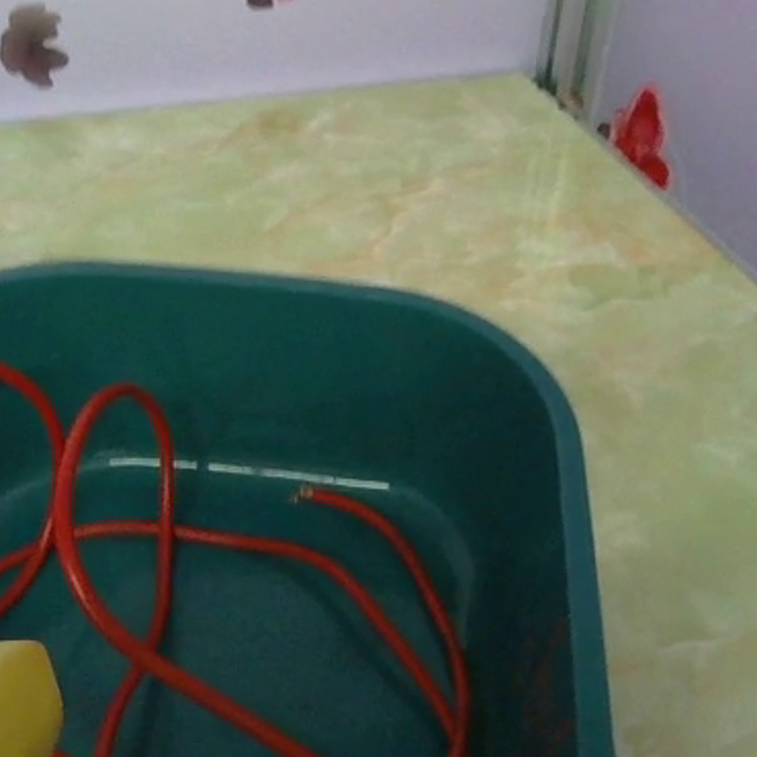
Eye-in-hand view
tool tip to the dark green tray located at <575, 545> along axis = 5 cm.
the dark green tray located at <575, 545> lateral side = Right.
